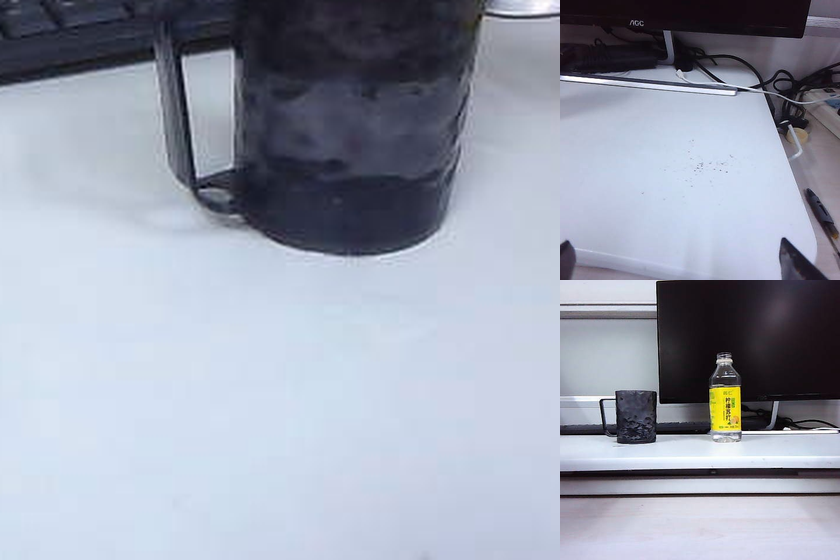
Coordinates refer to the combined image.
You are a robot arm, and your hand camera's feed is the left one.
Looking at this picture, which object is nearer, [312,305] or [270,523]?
[270,523]

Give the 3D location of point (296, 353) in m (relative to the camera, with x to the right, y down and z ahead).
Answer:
(0.004, 0.021, 0.309)

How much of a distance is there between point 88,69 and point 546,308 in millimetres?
235

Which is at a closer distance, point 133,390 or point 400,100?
point 133,390

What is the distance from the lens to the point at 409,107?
0.33m

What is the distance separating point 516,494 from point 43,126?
9.53 inches

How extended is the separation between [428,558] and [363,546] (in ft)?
0.05

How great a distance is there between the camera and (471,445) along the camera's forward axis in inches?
11.07

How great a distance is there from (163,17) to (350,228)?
8.9cm

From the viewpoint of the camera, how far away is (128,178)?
0.39 m

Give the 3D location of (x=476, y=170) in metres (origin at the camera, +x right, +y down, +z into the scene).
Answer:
(0.070, -0.040, 0.404)

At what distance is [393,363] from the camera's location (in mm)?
307

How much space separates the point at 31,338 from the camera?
306mm

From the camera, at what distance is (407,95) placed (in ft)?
1.06

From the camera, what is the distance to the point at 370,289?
1.106 ft

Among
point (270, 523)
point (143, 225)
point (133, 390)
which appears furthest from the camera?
point (143, 225)

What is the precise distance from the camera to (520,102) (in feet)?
1.49
